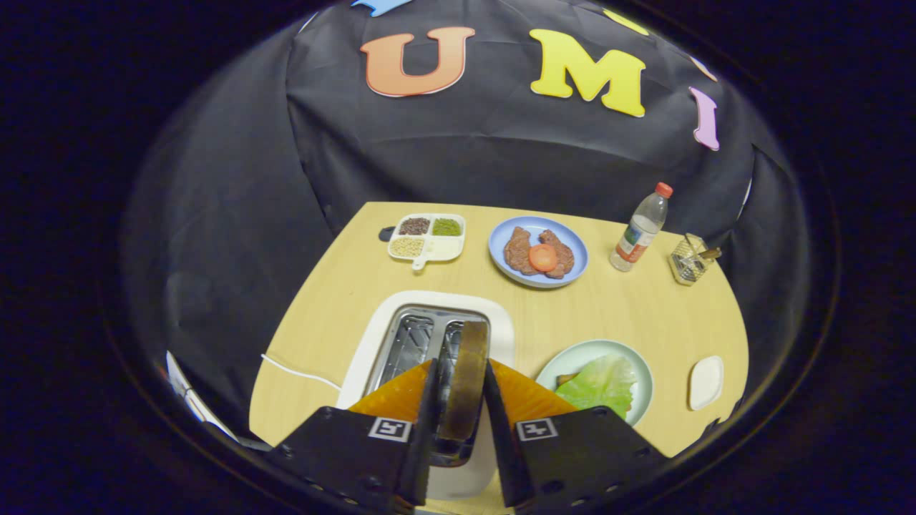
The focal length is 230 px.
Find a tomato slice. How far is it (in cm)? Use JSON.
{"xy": [542, 254], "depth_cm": 43.0}
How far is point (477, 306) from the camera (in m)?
0.186
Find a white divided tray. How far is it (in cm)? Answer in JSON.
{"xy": [444, 247], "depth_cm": 46.0}
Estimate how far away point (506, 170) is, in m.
0.618
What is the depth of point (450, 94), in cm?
44.7
